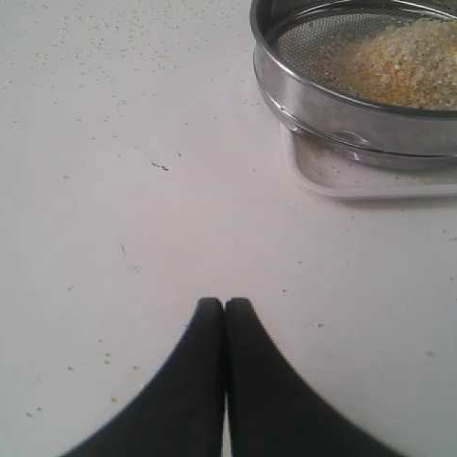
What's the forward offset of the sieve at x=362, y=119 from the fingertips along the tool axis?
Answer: 168 mm
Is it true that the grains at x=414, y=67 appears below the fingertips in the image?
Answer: no
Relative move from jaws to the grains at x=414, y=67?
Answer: right: 133 mm, up: 48 mm, forward: 235 mm
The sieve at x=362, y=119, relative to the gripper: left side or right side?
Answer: right
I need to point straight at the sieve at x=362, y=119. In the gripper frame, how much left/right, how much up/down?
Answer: right: 81 mm, up: 25 mm
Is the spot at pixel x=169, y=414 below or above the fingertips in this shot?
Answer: below
